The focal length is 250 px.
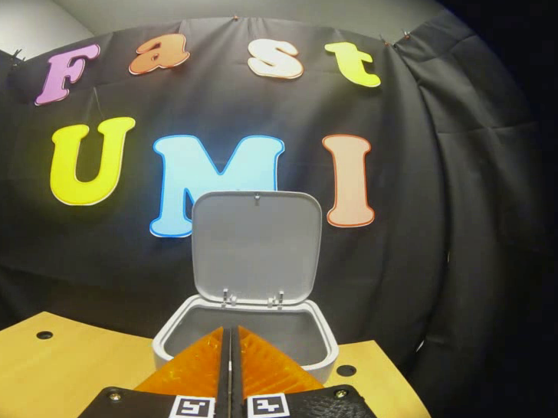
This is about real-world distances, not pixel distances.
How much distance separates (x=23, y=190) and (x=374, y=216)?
1.12 m

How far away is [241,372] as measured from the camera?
8.7 cm

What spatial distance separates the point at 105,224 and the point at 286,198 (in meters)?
0.50

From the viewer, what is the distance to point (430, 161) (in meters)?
0.73

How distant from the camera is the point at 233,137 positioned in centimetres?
61.8

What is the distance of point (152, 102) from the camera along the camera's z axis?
0.57m

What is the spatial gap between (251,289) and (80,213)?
54.1cm

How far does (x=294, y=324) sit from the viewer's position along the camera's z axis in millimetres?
358

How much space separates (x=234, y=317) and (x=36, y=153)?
32.19 inches

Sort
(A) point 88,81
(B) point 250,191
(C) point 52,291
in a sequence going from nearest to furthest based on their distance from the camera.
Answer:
(B) point 250,191, (C) point 52,291, (A) point 88,81

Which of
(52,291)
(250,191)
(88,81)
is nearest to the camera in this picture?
(250,191)

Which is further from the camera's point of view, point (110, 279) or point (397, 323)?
point (397, 323)

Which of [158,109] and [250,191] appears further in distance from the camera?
[158,109]

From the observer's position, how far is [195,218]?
0.34 meters

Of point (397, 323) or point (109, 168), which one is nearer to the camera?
point (109, 168)

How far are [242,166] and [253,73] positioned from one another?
0.36 metres

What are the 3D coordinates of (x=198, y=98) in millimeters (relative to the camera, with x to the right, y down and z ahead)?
(-213, -366, 606)

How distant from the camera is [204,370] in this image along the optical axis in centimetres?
8.6

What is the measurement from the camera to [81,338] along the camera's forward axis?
40.9 cm

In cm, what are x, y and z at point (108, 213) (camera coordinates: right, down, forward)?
(-44.4, 0.6, 52.9)

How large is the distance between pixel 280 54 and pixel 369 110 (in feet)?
1.18

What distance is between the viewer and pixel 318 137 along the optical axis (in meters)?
0.67

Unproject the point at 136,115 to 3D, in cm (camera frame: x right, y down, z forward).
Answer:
(-38.9, -31.7, 56.1)
